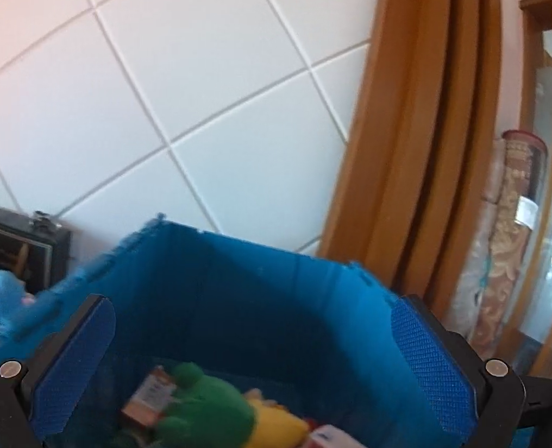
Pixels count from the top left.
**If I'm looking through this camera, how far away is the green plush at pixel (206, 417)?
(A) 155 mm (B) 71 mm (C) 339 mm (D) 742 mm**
(C) 339 mm

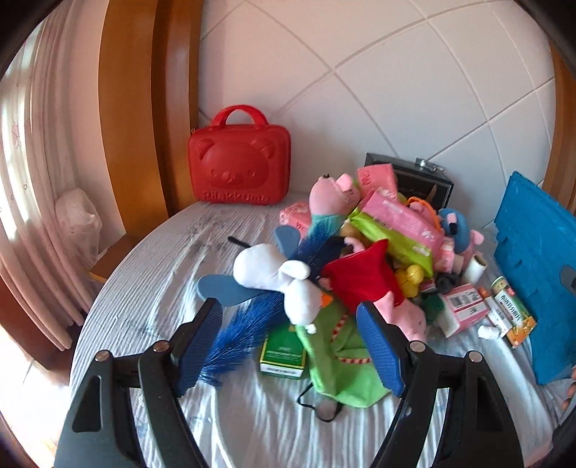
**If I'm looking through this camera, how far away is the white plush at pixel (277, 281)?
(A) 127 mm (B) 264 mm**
(B) 264 mm

